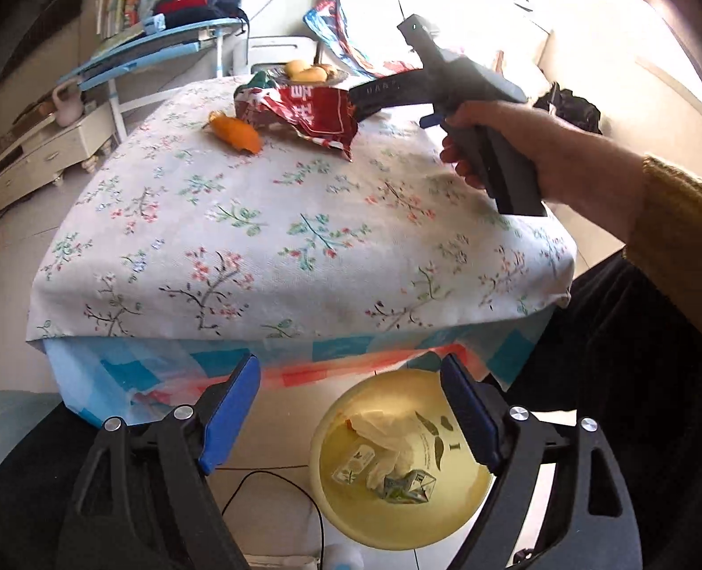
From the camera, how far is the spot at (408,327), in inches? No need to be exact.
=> That's 7 inches.
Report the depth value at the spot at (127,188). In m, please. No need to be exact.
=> It's 0.17 metres away.
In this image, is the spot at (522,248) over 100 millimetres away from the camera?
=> yes
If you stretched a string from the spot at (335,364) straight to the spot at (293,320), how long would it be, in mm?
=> About 160 millimetres apart.
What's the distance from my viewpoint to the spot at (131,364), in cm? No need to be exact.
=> It's 18 centimetres away.
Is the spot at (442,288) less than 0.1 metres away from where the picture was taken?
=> no
